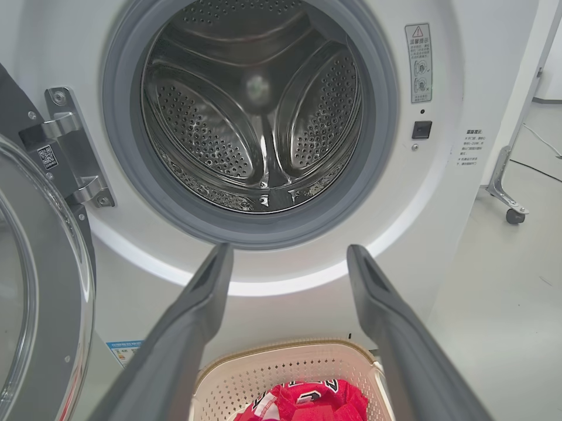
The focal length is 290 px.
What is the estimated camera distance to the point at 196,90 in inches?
24.59

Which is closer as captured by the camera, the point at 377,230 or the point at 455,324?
the point at 377,230

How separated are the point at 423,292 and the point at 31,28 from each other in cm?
58.3

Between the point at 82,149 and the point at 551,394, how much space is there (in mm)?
835

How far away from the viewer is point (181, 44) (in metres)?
0.56

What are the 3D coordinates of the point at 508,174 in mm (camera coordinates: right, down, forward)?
(1075, -168, 1275)

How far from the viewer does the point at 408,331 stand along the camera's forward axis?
5.8cm

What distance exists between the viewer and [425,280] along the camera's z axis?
1.458 ft

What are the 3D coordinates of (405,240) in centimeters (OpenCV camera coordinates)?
(17.6, 4.3, 39.3)

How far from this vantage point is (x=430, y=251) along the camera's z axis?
409 millimetres

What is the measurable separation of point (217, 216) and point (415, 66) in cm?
30.5

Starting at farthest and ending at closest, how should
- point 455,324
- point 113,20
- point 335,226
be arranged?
1. point 455,324
2. point 335,226
3. point 113,20

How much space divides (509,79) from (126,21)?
0.39m

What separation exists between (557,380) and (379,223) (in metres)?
0.51

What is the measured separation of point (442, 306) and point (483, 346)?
114 millimetres

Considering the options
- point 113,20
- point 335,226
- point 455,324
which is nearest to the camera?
point 113,20

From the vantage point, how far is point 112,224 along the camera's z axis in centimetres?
37.1

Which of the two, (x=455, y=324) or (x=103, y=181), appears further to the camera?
(x=455, y=324)

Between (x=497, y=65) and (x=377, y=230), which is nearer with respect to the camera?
(x=497, y=65)

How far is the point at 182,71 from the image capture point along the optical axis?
1.973 feet

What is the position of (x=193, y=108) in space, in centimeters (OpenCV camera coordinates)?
(-19.4, -22.7, 64.5)

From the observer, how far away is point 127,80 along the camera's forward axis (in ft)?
0.93

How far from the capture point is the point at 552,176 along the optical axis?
1253 millimetres
